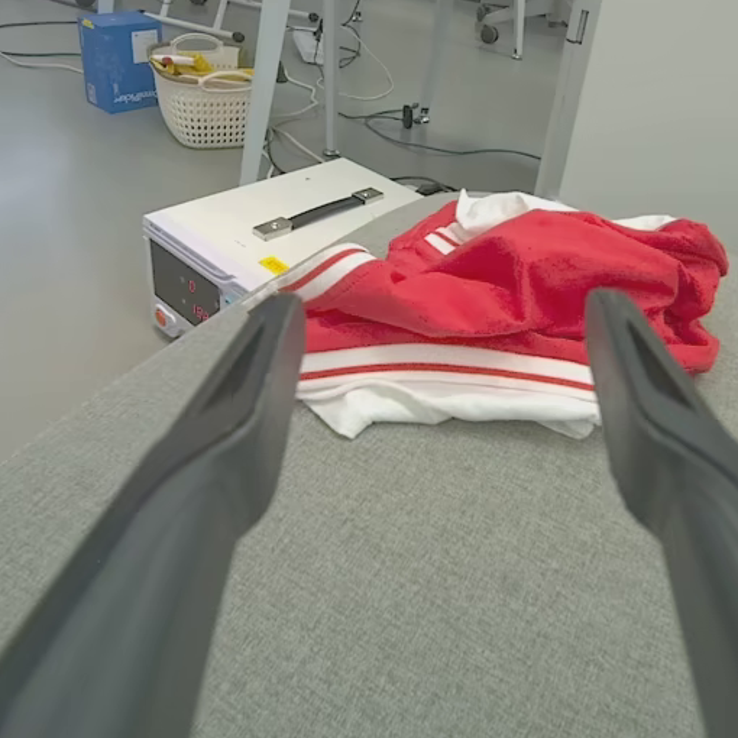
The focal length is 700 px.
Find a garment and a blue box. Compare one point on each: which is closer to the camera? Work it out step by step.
Garment: pixel (446, 323), depth ~ 30.2 cm
Blue box: pixel (117, 36), depth ~ 151.1 cm
Compare the depths: 30.2 < 151.1
Closer to the camera: garment
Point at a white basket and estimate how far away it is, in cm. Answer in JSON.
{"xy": [201, 102], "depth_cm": 139.3}
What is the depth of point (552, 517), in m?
0.275
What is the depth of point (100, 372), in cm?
87.9
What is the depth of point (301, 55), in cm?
211.3
